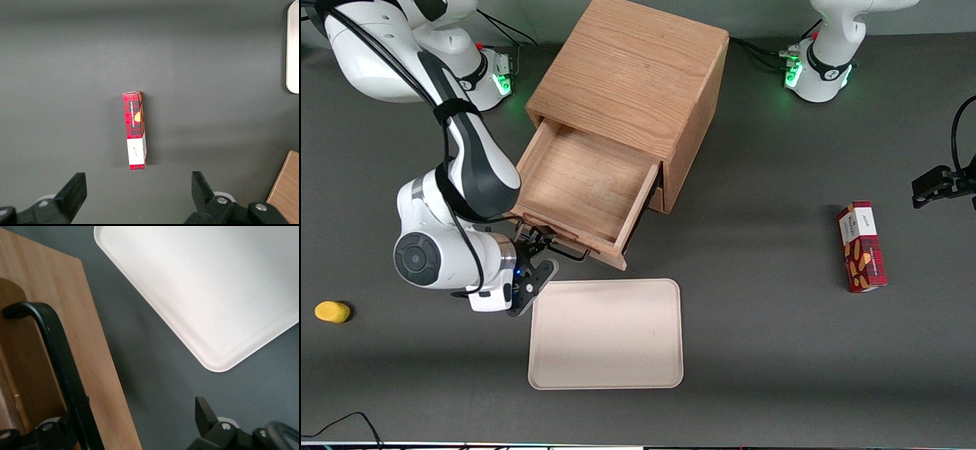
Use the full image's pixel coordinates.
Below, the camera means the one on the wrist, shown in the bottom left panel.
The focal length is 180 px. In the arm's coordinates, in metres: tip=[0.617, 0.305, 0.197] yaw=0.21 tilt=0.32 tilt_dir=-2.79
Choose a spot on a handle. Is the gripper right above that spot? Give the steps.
Handle: at (52, 342)
Going straight down, the gripper lands at: (180, 346)
Offset right in the picture ≈ -0.029 m
Offset up in the picture ≈ 0.060 m
Picture right, in the arm's axes = (cos(yaw), sin(yaw)) = (cos(0.21), sin(0.21)) = (0.978, 0.208)
Picture up, in the arm's axes = (-sin(yaw), cos(yaw)) = (-0.208, 0.978)
Move = offset right × picture right + offset up × picture up = -0.029 × (0.978, 0.208) + 0.060 × (-0.208, 0.978) = (-0.041, 0.053) m
New position = tip + move = (0.617, 0.305) + (-0.041, 0.053) = (0.576, 0.358) m
Distance to move = √((-0.041)² + 0.053²) = 0.067 m
Lined up (within 0.02 m)? 0.067 ≥ 0.02, so no
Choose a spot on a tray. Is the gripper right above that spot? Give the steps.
Tray: at (210, 286)
Going straight down, the gripper lands at: (180, 346)
Offset right in the picture ≈ 0.053 m
Offset up in the picture ≈ 0.113 m
Picture right, in the arm's axes = (cos(yaw), sin(yaw)) = (cos(0.21), sin(0.21)) = (0.978, 0.208)
Picture up, in the arm's axes = (-sin(yaw), cos(yaw)) = (-0.208, 0.978)
Move = offset right × picture right + offset up × picture up = 0.053 × (0.978, 0.208) + 0.113 × (-0.208, 0.978) = (0.028, 0.122) m
New position = tip + move = (0.617, 0.305) + (0.028, 0.122) = (0.645, 0.427) m
Distance to move = √(0.028² + 0.122²) = 0.125 m
Lined up (within 0.02 m)? 0.125 ≥ 0.02, so no
